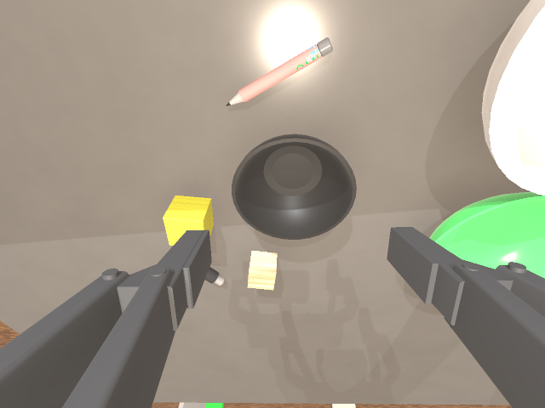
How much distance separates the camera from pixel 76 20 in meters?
0.202

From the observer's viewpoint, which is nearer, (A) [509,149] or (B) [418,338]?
(A) [509,149]

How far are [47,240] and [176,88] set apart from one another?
28.8 centimetres

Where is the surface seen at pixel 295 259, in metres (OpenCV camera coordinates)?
(0.029, 0.072, 0.354)

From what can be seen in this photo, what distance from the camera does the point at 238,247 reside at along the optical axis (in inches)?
13.59

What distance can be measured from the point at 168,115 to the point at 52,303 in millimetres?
422

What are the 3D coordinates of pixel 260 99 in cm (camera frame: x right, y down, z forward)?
(-1.0, -8.8, 23.1)

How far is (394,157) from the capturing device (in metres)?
0.257

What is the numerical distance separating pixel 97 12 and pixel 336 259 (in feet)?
1.096

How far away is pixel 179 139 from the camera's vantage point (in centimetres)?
25.7

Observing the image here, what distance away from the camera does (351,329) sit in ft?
1.489

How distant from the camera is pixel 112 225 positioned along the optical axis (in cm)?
33.2

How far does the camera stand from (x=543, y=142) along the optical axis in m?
0.222

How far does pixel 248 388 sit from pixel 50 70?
27.62 inches

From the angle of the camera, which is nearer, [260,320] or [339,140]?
[339,140]

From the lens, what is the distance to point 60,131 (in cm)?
25.8

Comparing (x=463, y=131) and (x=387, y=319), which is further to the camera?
(x=387, y=319)
